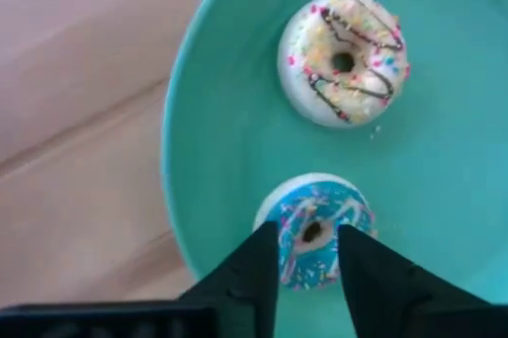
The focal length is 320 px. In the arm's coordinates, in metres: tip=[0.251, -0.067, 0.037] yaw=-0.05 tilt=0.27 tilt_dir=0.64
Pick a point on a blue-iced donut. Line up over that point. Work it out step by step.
Blue-iced donut: at (312, 219)
Where the gripper would land: (306, 229)
Offset right in the picture ≈ 0.003 m
Offset up in the picture ≈ 0.003 m
Picture right, in the arm's axes = (cos(yaw), sin(yaw)) = (cos(-0.05), sin(-0.05)) = (0.999, -0.050)
Picture up, in the arm's axes = (-sin(yaw), cos(yaw)) = (0.050, 0.999)
Move = offset right × picture right + offset up × picture up = 0.003 × (0.999, -0.050) + 0.003 × (0.050, 0.999) = (0.003, 0.003) m
Target = tip + move = (0.251, -0.067) + (0.003, 0.003) = (0.254, -0.064) m
Distance to move = √(0.003² + 0.003²) = 0.004 m
Lined up before the move (within 0.02 m)? 0.004 < 0.02, so yes
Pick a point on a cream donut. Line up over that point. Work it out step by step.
Cream donut: at (345, 61)
Where the gripper would land: (306, 229)
Offset right in the picture ≈ 0.016 m
Offset up in the picture ≈ 0.060 m
Picture right, in the arm's axes = (cos(yaw), sin(yaw)) = (cos(-0.05), sin(-0.05)) = (0.999, -0.050)
Picture up, in the arm's axes = (-sin(yaw), cos(yaw)) = (0.050, 0.999)
Move = offset right × picture right + offset up × picture up = 0.016 × (0.999, -0.050) + 0.060 × (0.050, 0.999) = (0.019, 0.059) m
Target = tip + move = (0.251, -0.067) + (0.019, 0.059) = (0.270, -0.008) m
Distance to move = √(0.019² + 0.059²) = 0.062 m
Lined up before the move (within 0.02 m)? 0.062 ≥ 0.02, so no
